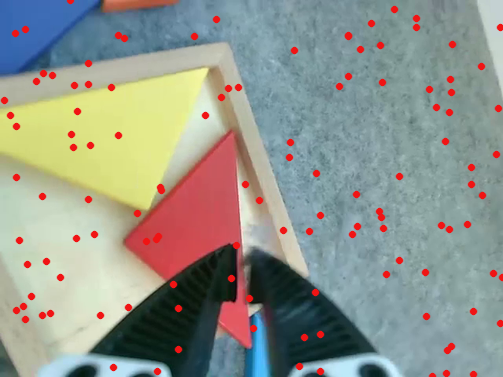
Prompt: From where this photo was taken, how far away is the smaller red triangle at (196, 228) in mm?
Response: approximately 156 mm

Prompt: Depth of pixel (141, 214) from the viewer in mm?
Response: approximately 148 mm

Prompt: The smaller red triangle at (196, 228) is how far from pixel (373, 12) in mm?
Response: approximately 197 mm

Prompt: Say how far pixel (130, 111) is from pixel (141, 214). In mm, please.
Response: approximately 42 mm

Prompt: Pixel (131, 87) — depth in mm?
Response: approximately 145 mm

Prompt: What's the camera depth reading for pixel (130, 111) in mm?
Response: approximately 144 mm

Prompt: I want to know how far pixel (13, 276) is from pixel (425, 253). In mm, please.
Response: approximately 248 mm

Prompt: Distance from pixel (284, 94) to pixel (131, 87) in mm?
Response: approximately 86 mm

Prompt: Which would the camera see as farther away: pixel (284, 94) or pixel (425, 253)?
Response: pixel (425, 253)

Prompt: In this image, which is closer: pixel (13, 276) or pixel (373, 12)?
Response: pixel (13, 276)

